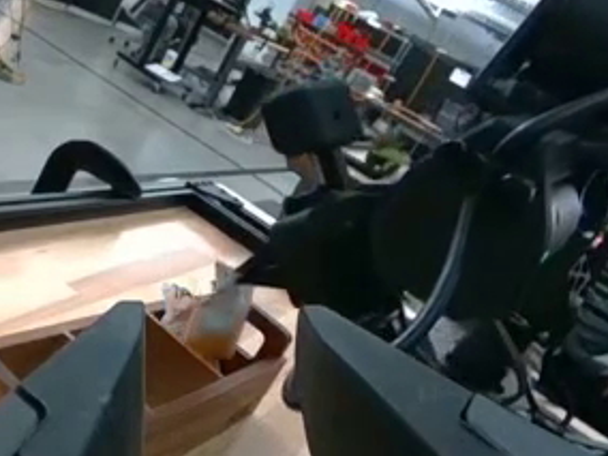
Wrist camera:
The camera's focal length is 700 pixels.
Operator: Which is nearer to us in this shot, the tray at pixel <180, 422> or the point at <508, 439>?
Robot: The nearer one is the point at <508, 439>.
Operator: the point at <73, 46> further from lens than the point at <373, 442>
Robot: Yes.
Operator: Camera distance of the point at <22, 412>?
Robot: That's 66 mm.
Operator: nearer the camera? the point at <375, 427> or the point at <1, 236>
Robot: The point at <375, 427> sits closer.
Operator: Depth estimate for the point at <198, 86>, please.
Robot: Its depth is about 4623 mm.
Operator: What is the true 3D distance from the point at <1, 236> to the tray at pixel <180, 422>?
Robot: approx 238 mm
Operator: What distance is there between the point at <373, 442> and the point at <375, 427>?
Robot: 2 mm
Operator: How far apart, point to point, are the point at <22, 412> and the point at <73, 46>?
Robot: About 4759 mm apart.
